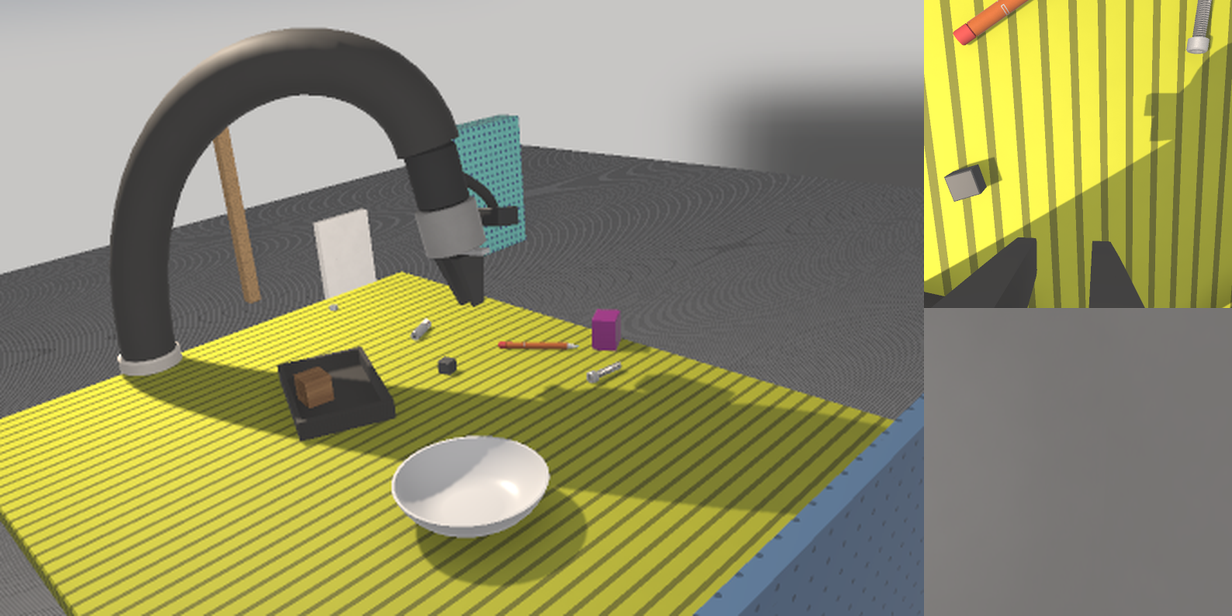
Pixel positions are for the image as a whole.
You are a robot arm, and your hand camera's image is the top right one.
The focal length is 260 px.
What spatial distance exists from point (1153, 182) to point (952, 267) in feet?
0.574

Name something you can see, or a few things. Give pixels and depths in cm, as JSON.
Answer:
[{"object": "cube", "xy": [965, 182], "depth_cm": 18.3}, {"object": "bolt", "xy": [1201, 16], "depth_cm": 18.7}]

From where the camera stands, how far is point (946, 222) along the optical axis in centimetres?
20.5

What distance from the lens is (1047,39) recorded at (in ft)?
0.624

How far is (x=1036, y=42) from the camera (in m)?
0.190

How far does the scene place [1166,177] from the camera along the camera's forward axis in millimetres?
217

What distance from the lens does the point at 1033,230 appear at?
0.213 m

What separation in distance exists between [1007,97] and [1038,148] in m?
0.044

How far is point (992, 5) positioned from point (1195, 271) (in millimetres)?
271

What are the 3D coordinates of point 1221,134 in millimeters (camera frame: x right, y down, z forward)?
(123, -17, 216)

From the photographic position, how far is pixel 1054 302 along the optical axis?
0.740 feet

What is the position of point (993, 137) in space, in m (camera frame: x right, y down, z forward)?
(-0.062, -0.012, 0.198)

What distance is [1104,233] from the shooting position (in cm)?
22.0

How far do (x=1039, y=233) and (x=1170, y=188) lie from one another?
0.116 meters

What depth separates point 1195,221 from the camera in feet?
0.744
